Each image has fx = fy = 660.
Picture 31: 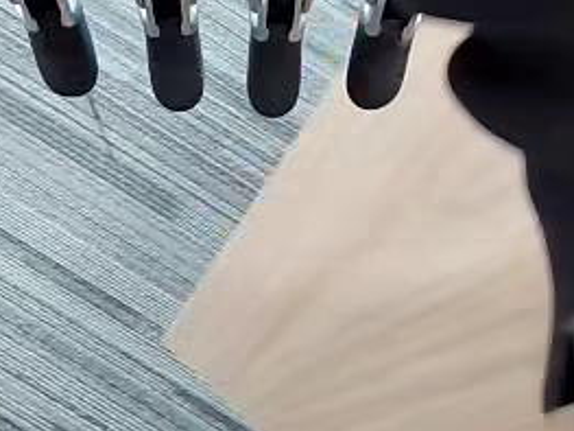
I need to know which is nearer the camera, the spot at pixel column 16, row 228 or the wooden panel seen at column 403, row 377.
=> The wooden panel seen at column 403, row 377
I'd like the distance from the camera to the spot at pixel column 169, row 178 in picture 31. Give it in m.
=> 0.656 metres
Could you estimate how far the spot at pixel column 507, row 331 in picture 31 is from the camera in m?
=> 0.293 metres
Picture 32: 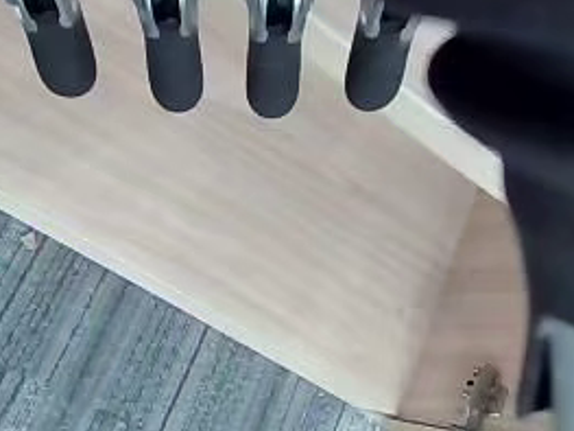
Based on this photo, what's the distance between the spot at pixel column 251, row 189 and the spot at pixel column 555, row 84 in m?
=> 0.554 metres
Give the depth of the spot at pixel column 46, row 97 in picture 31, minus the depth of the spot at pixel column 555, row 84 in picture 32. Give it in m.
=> 0.600 metres
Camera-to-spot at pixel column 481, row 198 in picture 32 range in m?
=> 0.706 metres
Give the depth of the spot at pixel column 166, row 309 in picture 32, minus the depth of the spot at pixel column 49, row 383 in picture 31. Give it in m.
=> 0.102 metres
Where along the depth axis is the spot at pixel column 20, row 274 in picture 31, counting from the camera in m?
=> 0.549 metres
